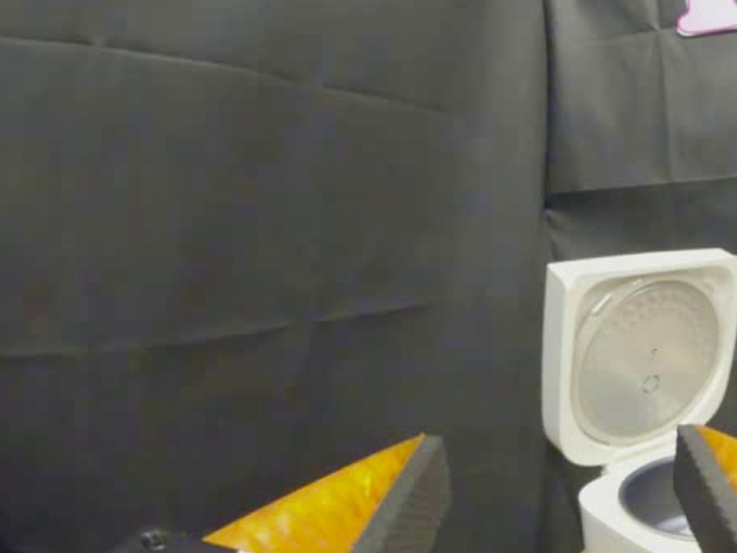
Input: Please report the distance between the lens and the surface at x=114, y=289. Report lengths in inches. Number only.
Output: 24.9
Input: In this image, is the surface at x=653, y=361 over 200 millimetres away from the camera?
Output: Yes.
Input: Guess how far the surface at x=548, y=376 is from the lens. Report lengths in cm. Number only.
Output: 49.4
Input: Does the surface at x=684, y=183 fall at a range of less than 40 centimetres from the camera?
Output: No.
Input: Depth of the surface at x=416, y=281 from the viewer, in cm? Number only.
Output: 93.6
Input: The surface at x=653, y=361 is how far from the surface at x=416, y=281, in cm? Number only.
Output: 49.7
